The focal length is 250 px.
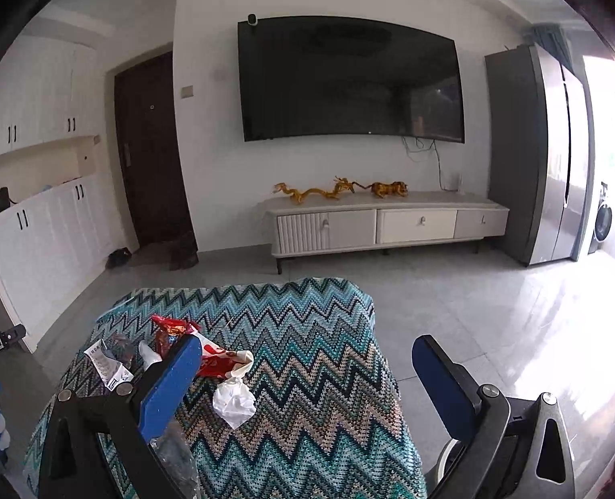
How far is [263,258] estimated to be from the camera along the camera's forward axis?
170.1 centimetres

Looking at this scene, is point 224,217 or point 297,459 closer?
point 297,459

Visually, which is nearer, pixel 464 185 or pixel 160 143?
pixel 464 185

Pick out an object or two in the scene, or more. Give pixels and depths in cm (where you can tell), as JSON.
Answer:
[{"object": "round bin", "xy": [447, 462]}, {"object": "white tissue", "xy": [234, 400], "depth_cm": 25.5}, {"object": "red wrapper", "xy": [172, 329], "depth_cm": 35.4}, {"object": "clear plastic bag", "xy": [174, 462]}, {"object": "TV cabinet", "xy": [383, 229], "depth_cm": 146.4}]

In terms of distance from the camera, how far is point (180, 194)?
6.950 feet

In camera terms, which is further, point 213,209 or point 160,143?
point 160,143

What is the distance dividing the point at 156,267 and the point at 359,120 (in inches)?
73.93

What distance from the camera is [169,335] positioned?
349 millimetres

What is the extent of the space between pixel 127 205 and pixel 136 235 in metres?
0.345

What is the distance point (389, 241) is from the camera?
59.18 inches

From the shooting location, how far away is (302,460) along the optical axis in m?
0.199

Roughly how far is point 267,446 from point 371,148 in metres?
1.666

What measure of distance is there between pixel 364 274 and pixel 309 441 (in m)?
1.269

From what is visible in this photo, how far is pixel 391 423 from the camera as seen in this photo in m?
0.231

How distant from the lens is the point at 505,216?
148.4cm

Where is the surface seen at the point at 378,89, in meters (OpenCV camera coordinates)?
(0.454, -1.047, 1.322)

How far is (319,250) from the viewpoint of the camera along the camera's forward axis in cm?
148.4

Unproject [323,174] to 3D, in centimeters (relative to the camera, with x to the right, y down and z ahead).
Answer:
(10.2, -49.0, 157.3)
